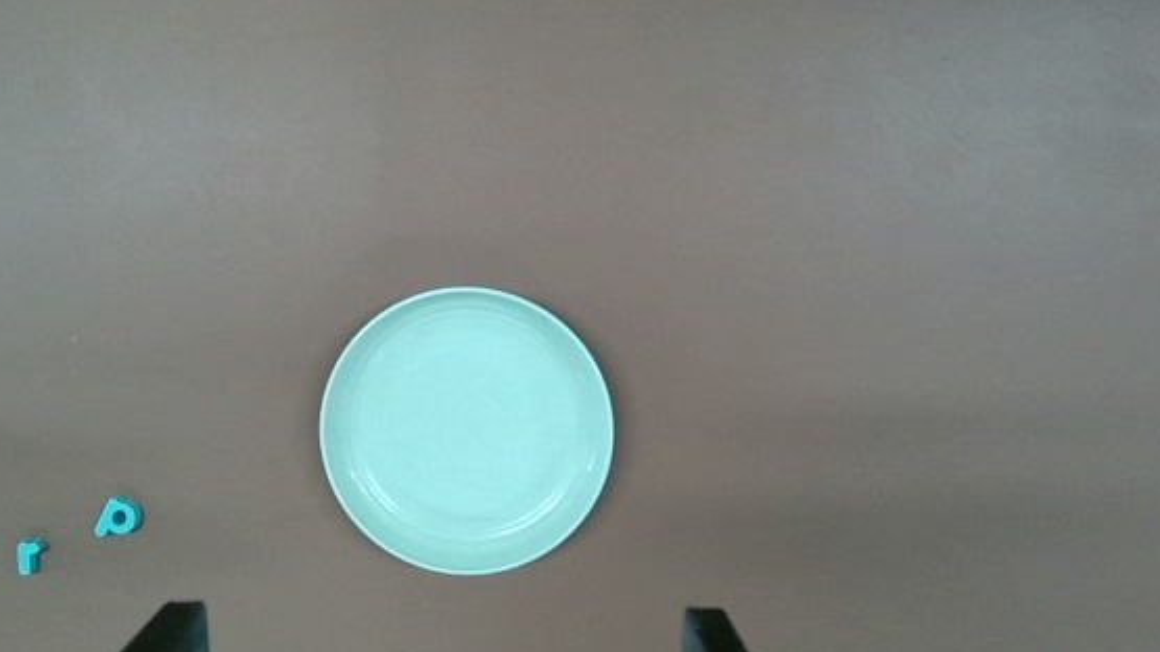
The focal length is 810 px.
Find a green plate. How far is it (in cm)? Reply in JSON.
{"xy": [467, 410], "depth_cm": 56.2}
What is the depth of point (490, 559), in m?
0.565
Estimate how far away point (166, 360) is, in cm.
57.4
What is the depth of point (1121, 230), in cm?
54.0
